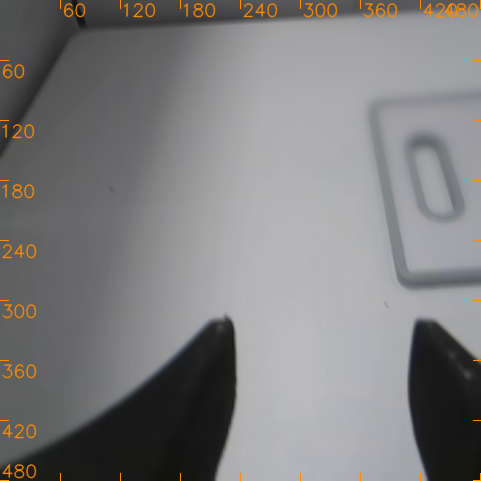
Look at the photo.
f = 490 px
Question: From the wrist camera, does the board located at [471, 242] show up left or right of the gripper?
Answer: right

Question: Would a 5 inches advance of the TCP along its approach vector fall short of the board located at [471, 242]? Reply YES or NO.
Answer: YES

